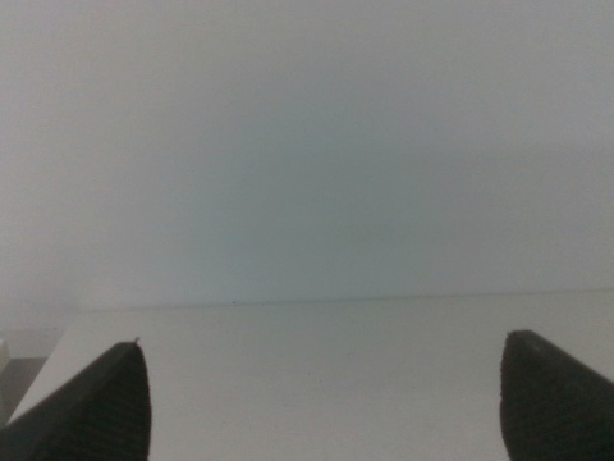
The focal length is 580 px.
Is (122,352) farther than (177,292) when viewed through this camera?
No

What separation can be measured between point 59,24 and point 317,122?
27.7 cm

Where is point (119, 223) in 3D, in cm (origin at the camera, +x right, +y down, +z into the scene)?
(-21.1, -0.8, 65.2)

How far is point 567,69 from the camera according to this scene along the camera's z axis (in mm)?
625

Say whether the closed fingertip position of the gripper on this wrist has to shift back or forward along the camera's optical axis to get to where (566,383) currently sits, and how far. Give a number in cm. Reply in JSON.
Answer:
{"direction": "back", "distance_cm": 2.7}

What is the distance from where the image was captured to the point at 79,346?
0.614m

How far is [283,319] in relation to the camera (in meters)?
0.665

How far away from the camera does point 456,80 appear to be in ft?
2.029

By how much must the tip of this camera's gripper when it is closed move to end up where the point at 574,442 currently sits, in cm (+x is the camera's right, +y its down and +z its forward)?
(3.7, 0.1, -3.1)

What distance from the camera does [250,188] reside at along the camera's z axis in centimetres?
64.8

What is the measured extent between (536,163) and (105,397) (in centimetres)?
64.0

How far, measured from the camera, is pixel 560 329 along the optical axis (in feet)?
2.108

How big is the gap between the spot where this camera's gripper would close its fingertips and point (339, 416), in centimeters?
39.8

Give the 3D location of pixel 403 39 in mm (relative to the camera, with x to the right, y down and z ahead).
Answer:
(100, -198, 602)

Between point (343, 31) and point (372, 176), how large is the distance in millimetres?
157

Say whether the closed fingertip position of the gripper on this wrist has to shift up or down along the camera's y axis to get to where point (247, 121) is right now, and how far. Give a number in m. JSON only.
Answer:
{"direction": "up", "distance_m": 0.149}

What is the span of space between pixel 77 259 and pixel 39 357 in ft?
0.458

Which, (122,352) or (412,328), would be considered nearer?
(122,352)

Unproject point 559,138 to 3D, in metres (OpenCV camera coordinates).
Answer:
(0.282, -0.102, 0.651)

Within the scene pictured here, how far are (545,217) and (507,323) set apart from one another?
0.442ft

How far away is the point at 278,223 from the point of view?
26.17 inches

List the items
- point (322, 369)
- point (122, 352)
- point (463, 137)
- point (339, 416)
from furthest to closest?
point (463, 137), point (322, 369), point (339, 416), point (122, 352)

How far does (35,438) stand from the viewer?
82 millimetres

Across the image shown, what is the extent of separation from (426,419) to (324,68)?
0.359m

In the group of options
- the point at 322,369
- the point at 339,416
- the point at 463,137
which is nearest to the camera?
the point at 339,416

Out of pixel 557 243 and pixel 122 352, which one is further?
pixel 557 243

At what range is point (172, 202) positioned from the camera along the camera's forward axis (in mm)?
648
